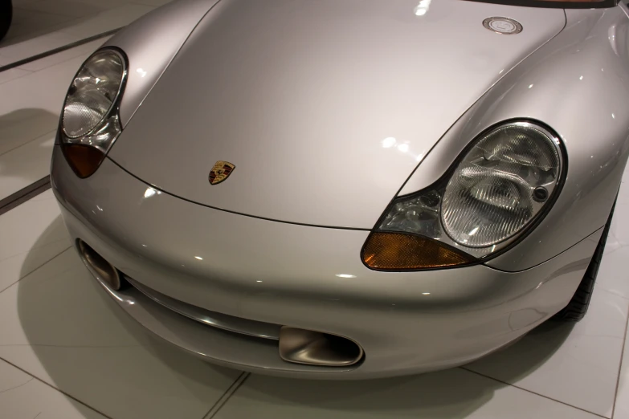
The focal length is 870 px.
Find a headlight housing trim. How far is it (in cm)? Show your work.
Location: (444, 184)
Edges: (365, 266), (565, 150)
Span in the image = √((565 - 365)² + (266 - 150)²) = 231 px
Real span ≈ 52.0 cm
Depth = focal length · real span / span in the image = 870 · 52.0 / 231 = 195.8 cm
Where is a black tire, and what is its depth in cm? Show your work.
Location: (586, 282)
Edges: (569, 321), (615, 203)
Span in the image = √((615 - 569)² + (321 - 203)²) = 127 px
Real span ≈ 34.3 cm
Depth = focal length · real span / span in the image = 870 · 34.3 / 127 = 235.0 cm
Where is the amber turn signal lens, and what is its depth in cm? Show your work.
Location: (410, 253)
Edges: (362, 249), (475, 259)
Span in the image = √((475 - 362)² + (259 - 249)²) = 113 px
Real span ≈ 25.4 cm
Depth = focal length · real span / span in the image = 870 · 25.4 / 113 = 195.6 cm
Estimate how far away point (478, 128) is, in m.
2.085
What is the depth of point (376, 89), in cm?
222.4
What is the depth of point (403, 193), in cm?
201.7
